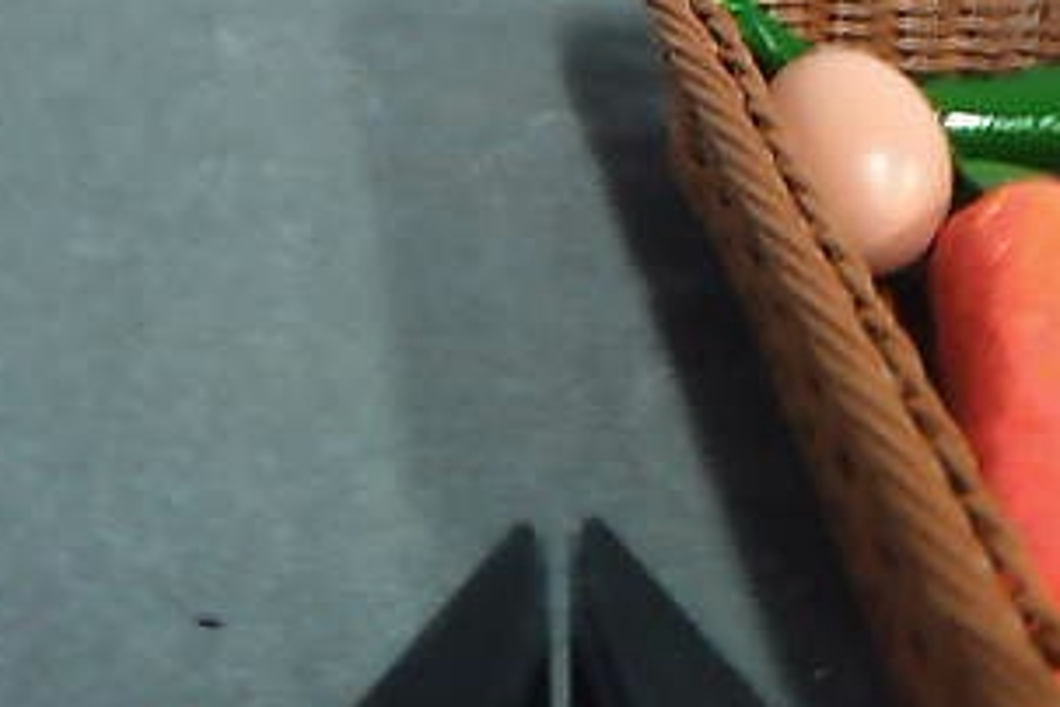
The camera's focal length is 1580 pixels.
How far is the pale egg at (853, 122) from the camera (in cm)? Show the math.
Physical size ≈ 5.3 cm
Edge pixels: (816, 51), (922, 252)
Size in the image = sqrt((922 - 816)^2 + (252 - 51)^2) = 227 px
Distance from the camera = focal length * physical size / size in the image = 1580 * 5.3 / 227 = 36.9 cm
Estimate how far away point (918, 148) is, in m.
0.354
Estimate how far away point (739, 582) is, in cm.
30.0
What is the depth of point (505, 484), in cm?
30.8
